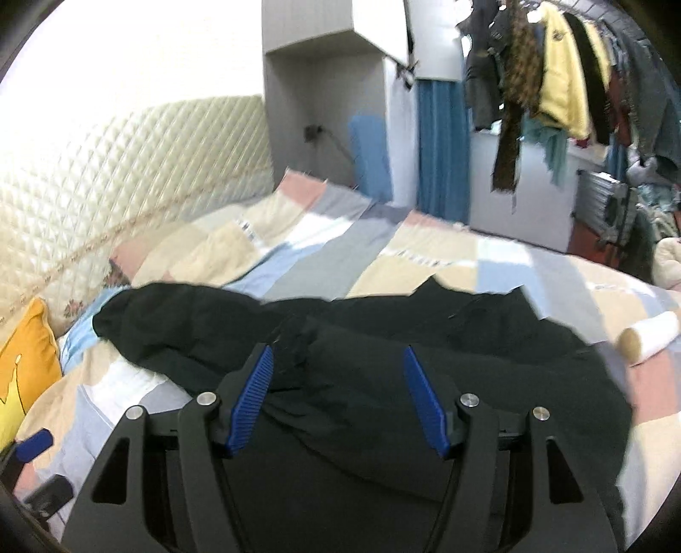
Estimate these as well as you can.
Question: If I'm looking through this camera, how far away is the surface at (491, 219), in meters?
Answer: Along the camera's viewing axis, the surface at (491, 219) is 1.879 m out.

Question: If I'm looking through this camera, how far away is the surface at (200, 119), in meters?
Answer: Along the camera's viewing axis, the surface at (200, 119) is 0.711 m out.

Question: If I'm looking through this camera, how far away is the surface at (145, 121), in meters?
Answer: Along the camera's viewing axis, the surface at (145, 121) is 0.545 m out.

